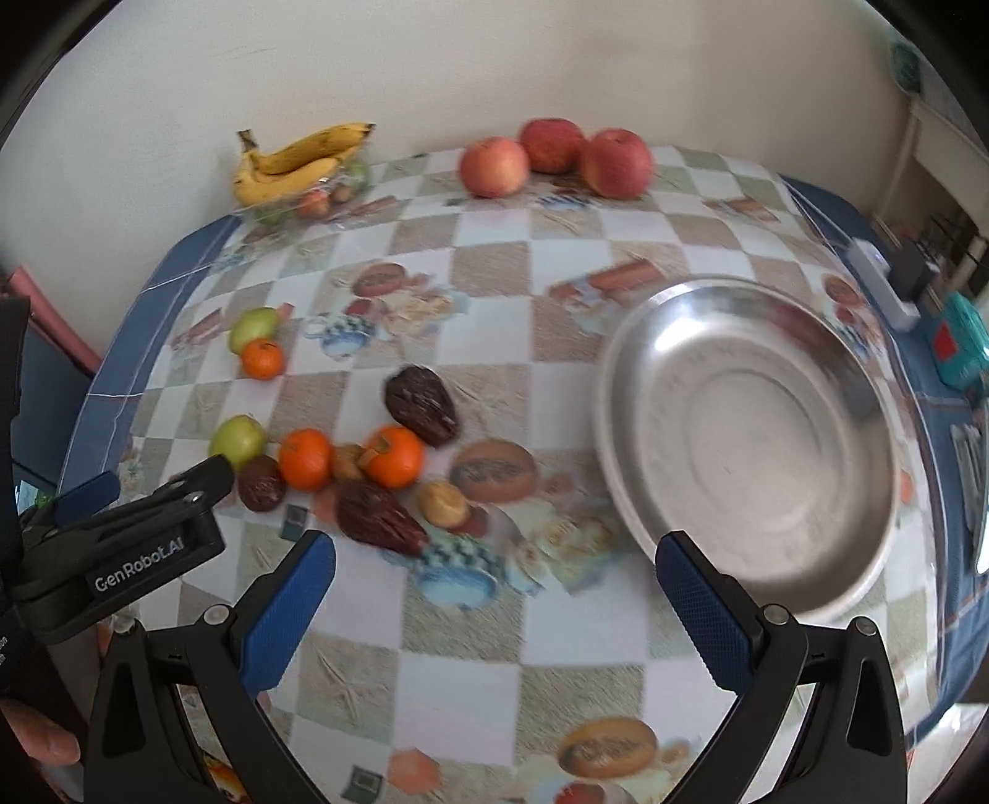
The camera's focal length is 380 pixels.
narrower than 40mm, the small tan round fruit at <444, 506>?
Yep
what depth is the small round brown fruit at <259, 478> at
202mm
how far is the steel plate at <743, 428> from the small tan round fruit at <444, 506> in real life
188mm
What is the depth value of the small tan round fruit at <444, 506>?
190mm
